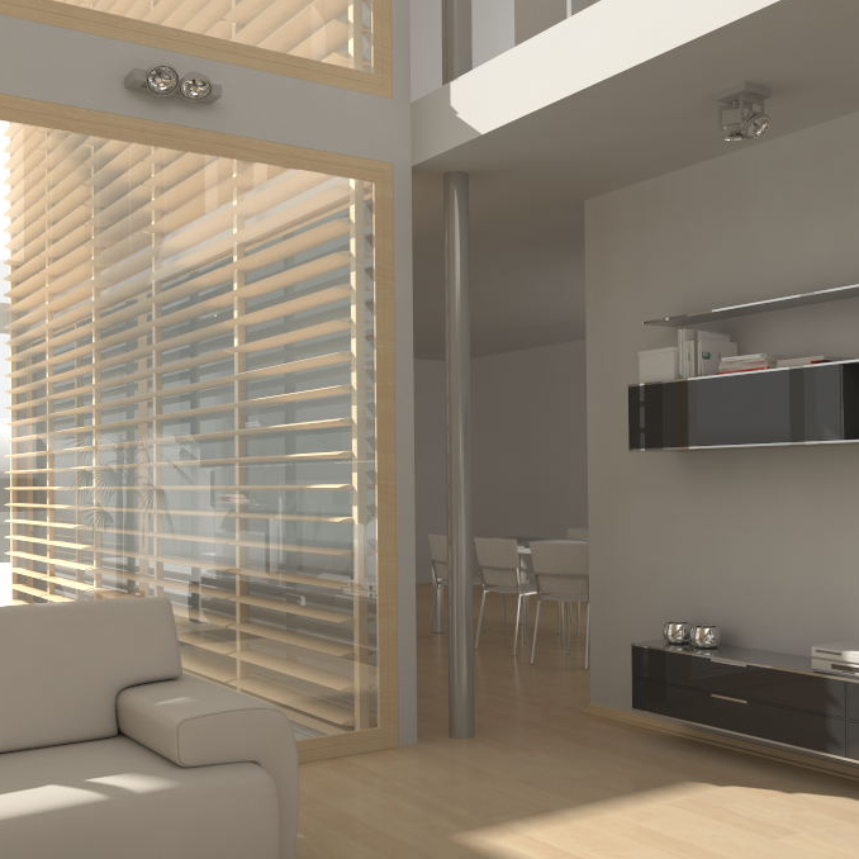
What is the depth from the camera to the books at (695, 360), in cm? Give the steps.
Opposite edges: (689, 328), (689, 378)
Real size across the view ≈ 22.4 cm
Size in pixels = 378 - 328 = 50 px
Focal length ≈ 1120 px
Distance = focal length * real size / size in pixels = 1120 * 22.4 / 50 = 501.8 cm
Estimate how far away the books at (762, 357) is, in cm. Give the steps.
Opposite edges: (722, 359), (793, 355)
Real size across the view ≈ 30.4 cm
Size in pixels = sqrt((793 - 722)^2 + (359 - 355)^2) = 71 px
Distance = focal length * real size / size in pixels = 1120 * 30.4 / 71 = 479.5 cm
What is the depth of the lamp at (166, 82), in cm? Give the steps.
Opposite edges: (125, 76), (220, 95)
Real size across the view ≈ 39.1 cm
Size in pixels = sqrt((220 - 125)^2 + (95 - 76)^2) = 97 px
Distance = focal length * real size / size in pixels = 1120 * 39.1 / 97 = 451.5 cm
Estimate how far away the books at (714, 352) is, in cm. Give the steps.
Opposite edges: (712, 331), (712, 374)
Real size across the view ≈ 19.2 cm
Size in pixels = 374 - 331 = 43 px
Distance = focal length * real size / size in pixels = 1120 * 19.2 / 43 = 500.1 cm
